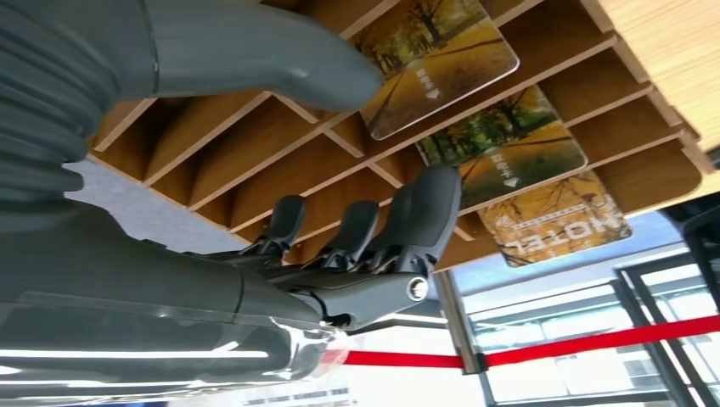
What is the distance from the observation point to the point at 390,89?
134 mm

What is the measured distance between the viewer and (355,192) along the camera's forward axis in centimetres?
19.3
